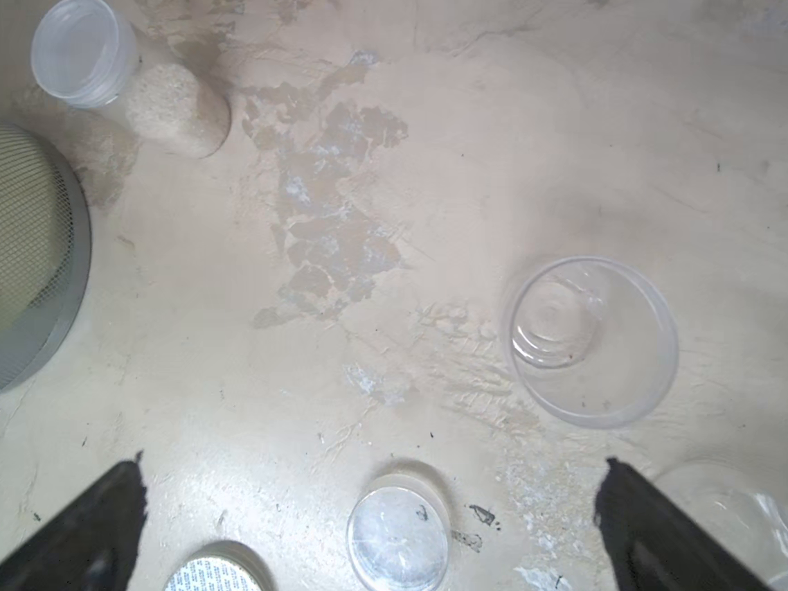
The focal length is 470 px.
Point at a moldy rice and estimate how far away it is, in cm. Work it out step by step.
Location: (176, 108)
Opposite edges: (153, 142), (200, 77)
Apparent span = √((200 − 153)² + (142 − 77)²) = 80 px
Physical span ≈ 5.1 cm
Depth = focal length × physical span ÷ apparent span = 470 × 5.1 ÷ 80 = 30.0 cm
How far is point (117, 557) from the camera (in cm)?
8.7
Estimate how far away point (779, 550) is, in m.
0.259
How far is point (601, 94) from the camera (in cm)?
30.6
